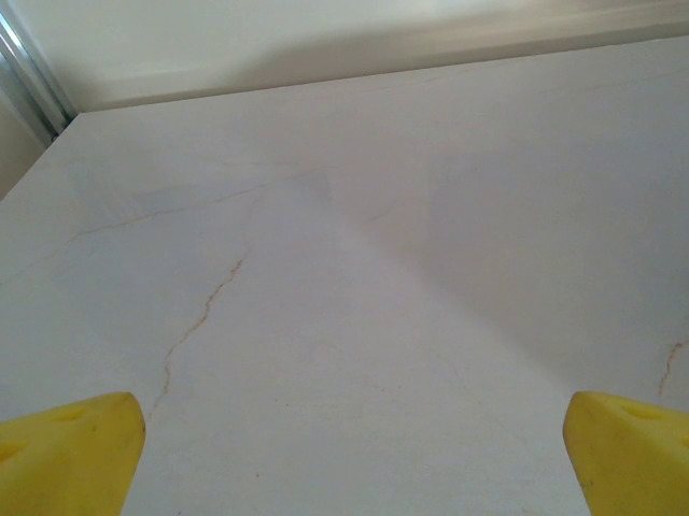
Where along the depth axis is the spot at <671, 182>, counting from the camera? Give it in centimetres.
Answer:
24.6
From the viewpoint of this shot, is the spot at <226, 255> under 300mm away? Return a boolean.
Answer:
true
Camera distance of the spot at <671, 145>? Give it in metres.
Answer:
0.268
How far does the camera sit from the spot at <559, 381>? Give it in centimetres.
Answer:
17.4
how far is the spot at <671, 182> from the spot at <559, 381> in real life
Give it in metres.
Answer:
0.158
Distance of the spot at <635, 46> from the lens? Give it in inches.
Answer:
14.5
